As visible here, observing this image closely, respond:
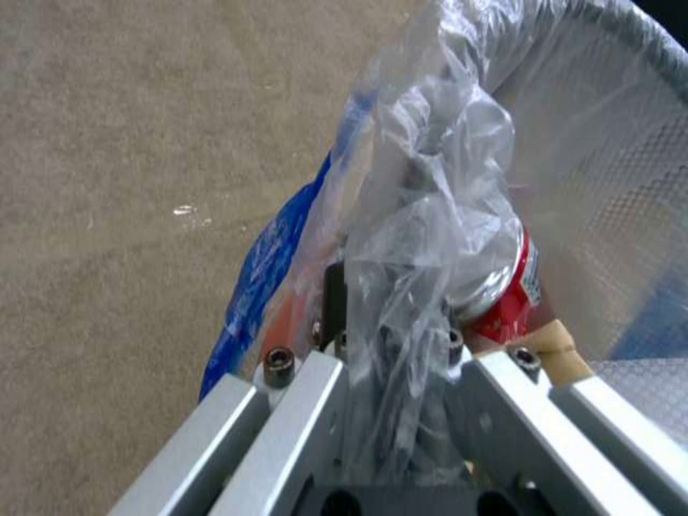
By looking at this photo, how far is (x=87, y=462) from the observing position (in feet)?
0.916

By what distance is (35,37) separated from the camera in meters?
0.458

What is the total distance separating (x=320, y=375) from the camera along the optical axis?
8.2 centimetres

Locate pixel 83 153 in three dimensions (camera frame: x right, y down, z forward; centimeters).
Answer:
(-30.7, -9.1, 40.6)

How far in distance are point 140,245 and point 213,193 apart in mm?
104

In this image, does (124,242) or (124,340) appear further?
(124,242)

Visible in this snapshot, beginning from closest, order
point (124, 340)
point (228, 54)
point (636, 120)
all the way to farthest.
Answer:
point (636, 120) < point (124, 340) < point (228, 54)

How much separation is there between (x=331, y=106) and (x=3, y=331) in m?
0.514

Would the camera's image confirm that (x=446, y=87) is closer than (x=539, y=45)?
Yes

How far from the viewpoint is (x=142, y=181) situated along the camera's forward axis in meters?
0.420

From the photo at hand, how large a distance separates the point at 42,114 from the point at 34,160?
0.191ft

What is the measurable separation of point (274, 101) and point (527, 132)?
0.504m

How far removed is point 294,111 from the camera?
0.600m

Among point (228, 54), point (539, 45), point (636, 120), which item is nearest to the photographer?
point (539, 45)

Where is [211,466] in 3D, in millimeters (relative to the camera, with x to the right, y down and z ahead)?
(-26, 31, 68)

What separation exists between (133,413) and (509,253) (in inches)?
12.84

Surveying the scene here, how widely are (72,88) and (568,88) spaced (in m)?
0.545

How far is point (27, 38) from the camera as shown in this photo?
452 millimetres

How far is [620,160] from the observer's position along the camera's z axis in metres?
0.166

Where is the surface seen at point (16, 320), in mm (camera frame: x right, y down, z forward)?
(-290, 42, 305)

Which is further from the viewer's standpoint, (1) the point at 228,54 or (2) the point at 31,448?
(1) the point at 228,54

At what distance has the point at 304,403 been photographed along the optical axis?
0.248ft

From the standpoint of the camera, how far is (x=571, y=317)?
0.687 feet
